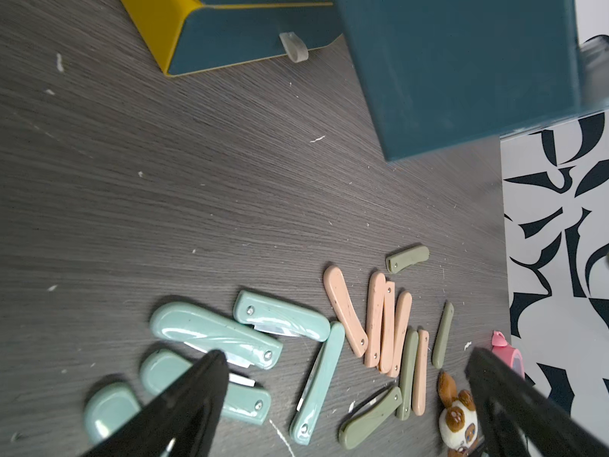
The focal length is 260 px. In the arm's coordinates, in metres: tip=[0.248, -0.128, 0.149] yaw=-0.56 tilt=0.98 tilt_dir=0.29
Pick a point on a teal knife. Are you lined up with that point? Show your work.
Teal knife: pixel (185, 322)
Spot straight below the gripper: (220, 323)
Error right in the image ≈ -0.022 m
Error up in the image ≈ 0.003 m
Image right, in the arm's axes = (cos(yaw), sin(yaw)) = (cos(-0.56), sin(-0.56)) = (0.847, -0.531)
Image up, in the arm's axes = (-sin(yaw), cos(yaw)) = (0.531, 0.847)
Move = error right × image right + error up × image up = -0.022 × (0.847, -0.531) + 0.003 × (0.531, 0.847) = (-0.017, 0.014) m
Goal = tip + move = (0.248, -0.128) + (-0.017, 0.014) = (0.231, -0.114) m
Distance to move = √((-0.017)² + 0.014²) = 0.022 m
Lined up (within 0.02 m)? 0.022 ≥ 0.02, so no
